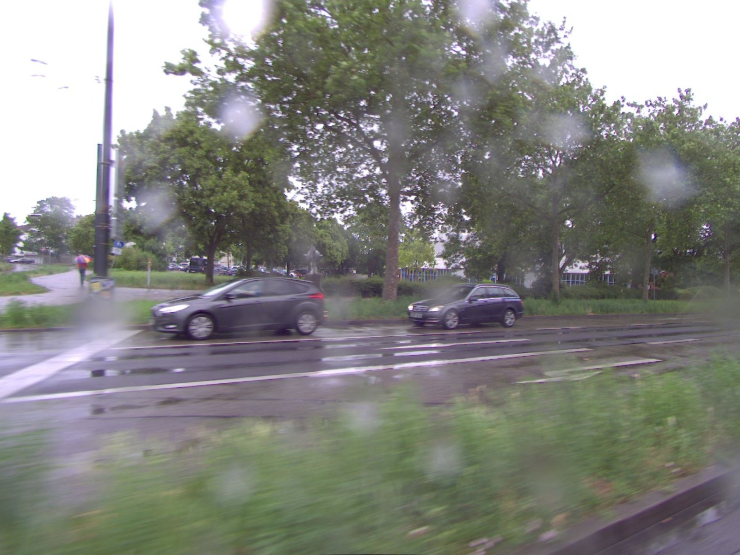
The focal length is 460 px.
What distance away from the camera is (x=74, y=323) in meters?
11.5

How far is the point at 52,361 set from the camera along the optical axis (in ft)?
23.0

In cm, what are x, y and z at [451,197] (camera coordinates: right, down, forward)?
(436, -406, 2418)

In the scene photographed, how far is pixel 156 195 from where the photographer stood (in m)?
29.3

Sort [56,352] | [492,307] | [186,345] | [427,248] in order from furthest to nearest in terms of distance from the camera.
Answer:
[427,248], [492,307], [186,345], [56,352]

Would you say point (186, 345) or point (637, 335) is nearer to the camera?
point (186, 345)

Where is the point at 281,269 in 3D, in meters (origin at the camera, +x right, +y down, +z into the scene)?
(-12.23, -1.09, 63.13)

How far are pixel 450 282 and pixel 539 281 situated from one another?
12.3 meters

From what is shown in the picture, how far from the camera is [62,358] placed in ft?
23.8

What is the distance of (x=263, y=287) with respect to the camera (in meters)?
11.3

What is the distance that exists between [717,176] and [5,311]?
3716 cm

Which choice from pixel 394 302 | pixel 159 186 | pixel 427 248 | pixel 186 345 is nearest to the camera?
pixel 186 345

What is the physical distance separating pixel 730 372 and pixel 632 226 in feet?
98.8

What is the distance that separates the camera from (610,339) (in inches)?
486

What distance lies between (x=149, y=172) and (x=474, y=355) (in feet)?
92.4

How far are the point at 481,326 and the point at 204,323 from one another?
8.54m

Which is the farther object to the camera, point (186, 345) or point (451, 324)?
point (451, 324)

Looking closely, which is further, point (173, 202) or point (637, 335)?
point (173, 202)

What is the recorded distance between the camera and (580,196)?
27.6 m

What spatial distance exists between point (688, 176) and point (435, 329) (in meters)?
27.6

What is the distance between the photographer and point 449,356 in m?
8.71

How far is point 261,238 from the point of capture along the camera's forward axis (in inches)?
1440

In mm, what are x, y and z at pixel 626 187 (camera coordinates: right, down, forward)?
(12987, -4385, 22894)
